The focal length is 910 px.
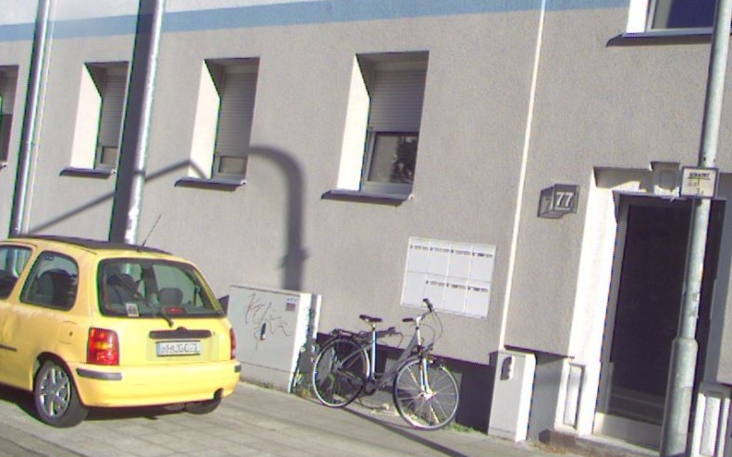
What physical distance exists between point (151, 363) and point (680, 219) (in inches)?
221

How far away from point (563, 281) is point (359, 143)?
3.11m

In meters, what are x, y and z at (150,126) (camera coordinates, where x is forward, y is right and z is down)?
(12.18, -2.73, -1.26)

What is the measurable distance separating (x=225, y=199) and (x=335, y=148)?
70.6 inches

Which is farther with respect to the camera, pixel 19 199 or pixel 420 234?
pixel 19 199

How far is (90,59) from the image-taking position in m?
13.4

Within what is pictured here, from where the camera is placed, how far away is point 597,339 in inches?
327

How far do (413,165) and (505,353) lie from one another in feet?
8.46

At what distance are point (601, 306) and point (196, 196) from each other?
555 cm

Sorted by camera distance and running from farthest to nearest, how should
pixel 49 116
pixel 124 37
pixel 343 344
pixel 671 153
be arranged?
pixel 49 116, pixel 124 37, pixel 343 344, pixel 671 153

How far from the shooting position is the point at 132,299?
8.44 m

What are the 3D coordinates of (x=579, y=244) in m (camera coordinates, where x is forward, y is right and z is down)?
(8.29, 1.98, 0.14)

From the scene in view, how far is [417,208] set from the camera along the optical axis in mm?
9518

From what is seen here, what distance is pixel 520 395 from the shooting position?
841cm

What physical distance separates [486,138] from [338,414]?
300 cm

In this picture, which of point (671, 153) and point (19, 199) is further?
point (19, 199)

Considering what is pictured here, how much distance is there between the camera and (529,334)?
8541 millimetres

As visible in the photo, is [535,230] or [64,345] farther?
[535,230]

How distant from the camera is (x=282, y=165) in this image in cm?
1082

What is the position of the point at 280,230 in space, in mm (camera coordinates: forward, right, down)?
(10724, -969, 27)

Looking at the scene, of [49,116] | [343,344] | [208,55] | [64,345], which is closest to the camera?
[64,345]

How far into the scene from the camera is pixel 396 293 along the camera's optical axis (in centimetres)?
955

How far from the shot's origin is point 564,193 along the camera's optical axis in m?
8.49
